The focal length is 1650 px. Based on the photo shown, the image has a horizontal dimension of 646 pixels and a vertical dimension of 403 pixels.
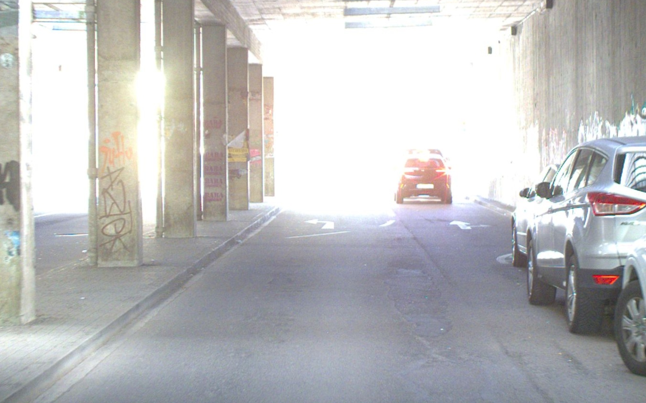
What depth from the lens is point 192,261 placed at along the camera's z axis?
71.1ft

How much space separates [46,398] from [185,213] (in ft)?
56.7

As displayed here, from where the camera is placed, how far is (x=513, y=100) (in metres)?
51.0

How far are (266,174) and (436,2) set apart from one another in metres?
13.6

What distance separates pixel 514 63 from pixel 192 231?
25256 millimetres

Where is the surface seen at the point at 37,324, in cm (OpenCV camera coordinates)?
(-230, 99, 1329)

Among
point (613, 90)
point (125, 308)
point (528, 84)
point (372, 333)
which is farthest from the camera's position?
point (528, 84)

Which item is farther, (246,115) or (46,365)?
(246,115)

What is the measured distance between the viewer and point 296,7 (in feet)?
120

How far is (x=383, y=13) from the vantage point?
39.9 metres

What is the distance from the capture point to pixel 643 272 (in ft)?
37.6

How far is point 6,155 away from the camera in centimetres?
1322

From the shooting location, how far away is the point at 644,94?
26.6 metres

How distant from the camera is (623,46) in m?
28.7

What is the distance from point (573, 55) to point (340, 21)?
7509 mm

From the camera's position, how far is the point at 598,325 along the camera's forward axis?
45.0 ft

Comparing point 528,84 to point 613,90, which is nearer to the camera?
point 613,90

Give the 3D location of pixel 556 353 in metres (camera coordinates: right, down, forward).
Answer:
(1.83, 1.18, 12.97)

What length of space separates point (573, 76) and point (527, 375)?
82.0 ft

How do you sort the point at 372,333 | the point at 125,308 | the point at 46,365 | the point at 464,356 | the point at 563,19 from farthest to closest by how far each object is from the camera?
the point at 563,19 > the point at 125,308 > the point at 372,333 > the point at 464,356 > the point at 46,365

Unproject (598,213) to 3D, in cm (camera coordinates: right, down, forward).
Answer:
(227, 10, 1362)

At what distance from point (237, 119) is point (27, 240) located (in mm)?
21387

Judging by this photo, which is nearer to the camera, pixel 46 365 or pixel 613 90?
pixel 46 365
